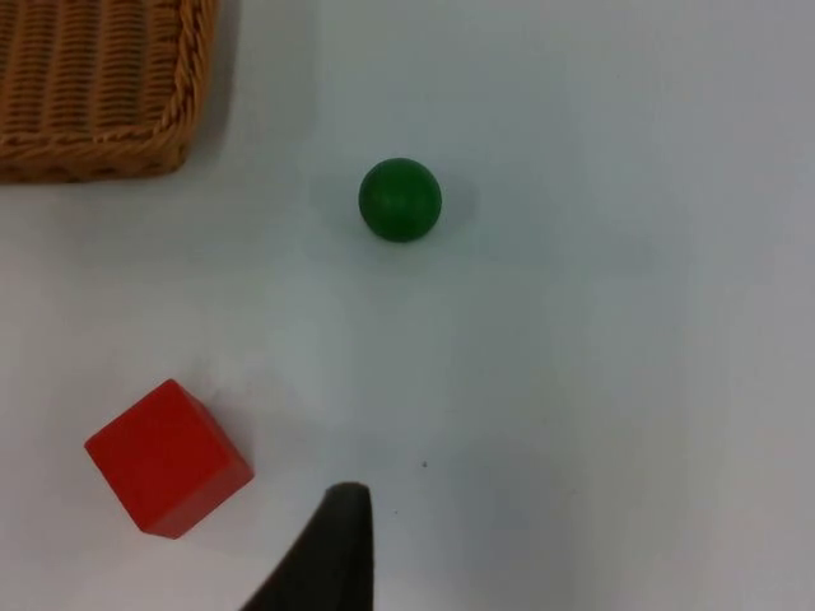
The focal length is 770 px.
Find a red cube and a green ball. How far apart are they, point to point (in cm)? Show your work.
Red cube: at (168, 458), depth ≈ 34.1 cm
Green ball: at (400, 199), depth ≈ 39.6 cm
Gap across the image ≈ 15.9 cm
Depth gap = 39.6 − 34.1 = 5.5 cm
Straight-line distance = √(gap across the image² + depth gap²) = √(15.9² + 5.5²) = 16.8 cm
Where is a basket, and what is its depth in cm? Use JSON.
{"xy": [166, 139], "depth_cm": 37.4}
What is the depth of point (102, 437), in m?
0.345
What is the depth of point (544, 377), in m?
0.400
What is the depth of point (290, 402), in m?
0.398
